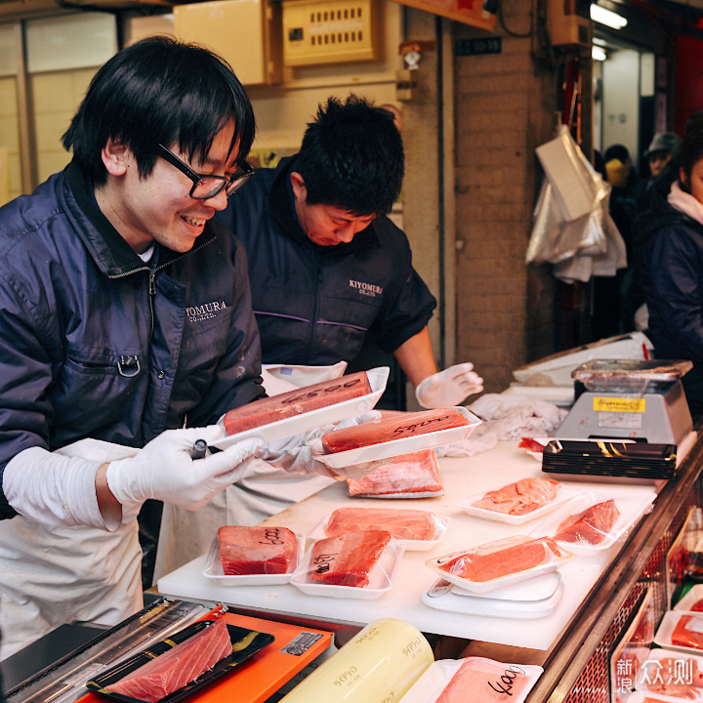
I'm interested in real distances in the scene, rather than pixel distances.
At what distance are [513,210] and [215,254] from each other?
347 centimetres

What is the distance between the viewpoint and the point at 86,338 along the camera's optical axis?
1.69 metres

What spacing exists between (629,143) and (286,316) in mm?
8330

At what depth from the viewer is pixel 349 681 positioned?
122 cm

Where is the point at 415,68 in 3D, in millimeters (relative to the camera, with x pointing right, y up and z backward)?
(407, 1801, -4977)

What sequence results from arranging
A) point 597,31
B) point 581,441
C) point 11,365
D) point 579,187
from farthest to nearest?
point 597,31
point 579,187
point 581,441
point 11,365

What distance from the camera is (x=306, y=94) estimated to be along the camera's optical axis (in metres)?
5.37

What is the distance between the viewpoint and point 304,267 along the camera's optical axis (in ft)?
9.00

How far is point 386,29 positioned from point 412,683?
466cm

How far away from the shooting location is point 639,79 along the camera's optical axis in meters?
9.44

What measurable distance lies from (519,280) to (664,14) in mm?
4642

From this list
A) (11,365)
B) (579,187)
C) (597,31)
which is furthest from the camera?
(597,31)

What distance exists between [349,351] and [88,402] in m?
1.30

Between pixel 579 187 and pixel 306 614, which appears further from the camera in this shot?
pixel 579 187

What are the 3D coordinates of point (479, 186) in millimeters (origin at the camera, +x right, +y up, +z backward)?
(852, 1092, -5184)

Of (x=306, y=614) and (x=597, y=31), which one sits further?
(x=597, y=31)

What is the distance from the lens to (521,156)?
5059 millimetres

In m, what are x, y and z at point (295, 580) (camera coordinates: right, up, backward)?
(-0.12, -0.47, -1.61)

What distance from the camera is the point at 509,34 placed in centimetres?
496

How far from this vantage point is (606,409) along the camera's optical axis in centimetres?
251

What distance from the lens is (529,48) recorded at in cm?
495

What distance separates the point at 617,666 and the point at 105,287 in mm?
1411

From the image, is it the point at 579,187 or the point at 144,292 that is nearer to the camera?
the point at 144,292
